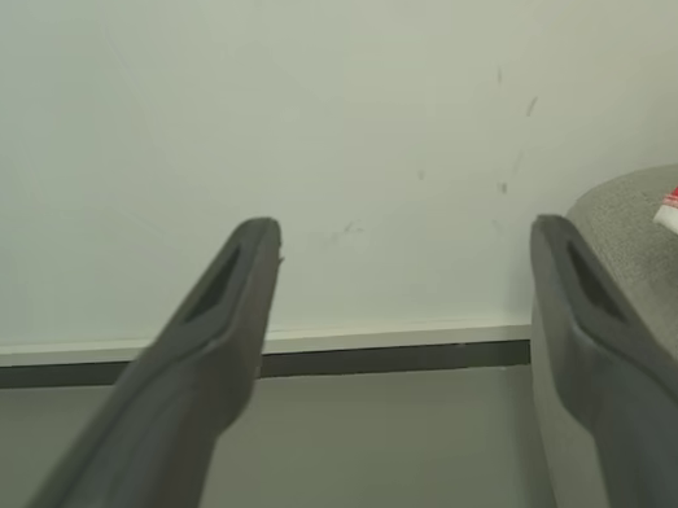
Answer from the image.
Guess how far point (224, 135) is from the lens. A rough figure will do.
68 centimetres
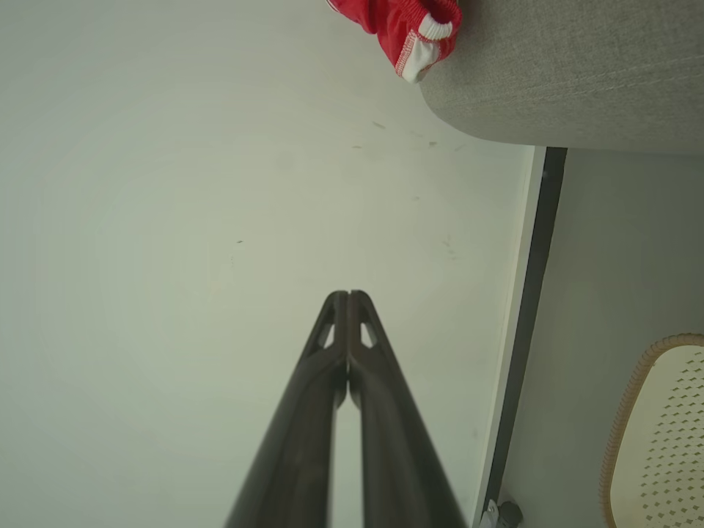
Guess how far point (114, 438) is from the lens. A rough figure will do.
76 centimetres
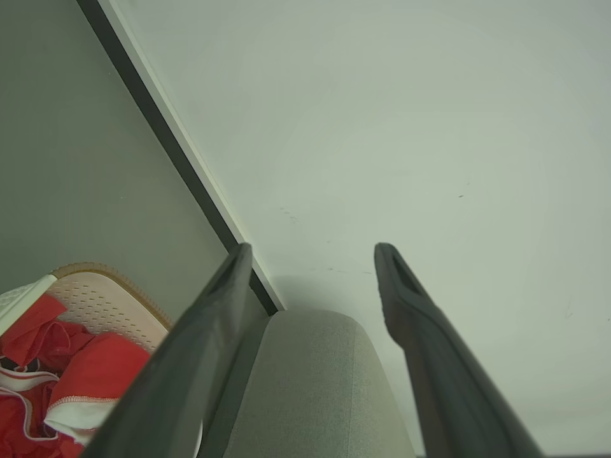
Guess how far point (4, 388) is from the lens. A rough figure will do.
32 centimetres
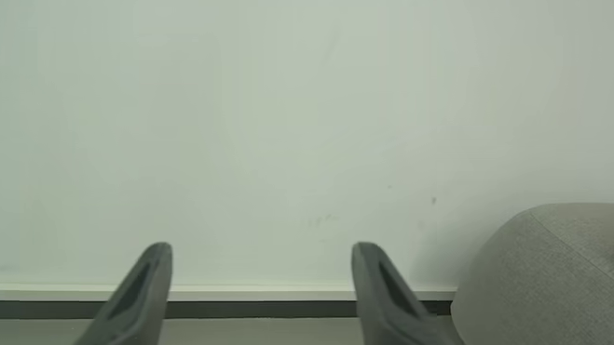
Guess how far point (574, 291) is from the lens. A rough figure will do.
55 centimetres
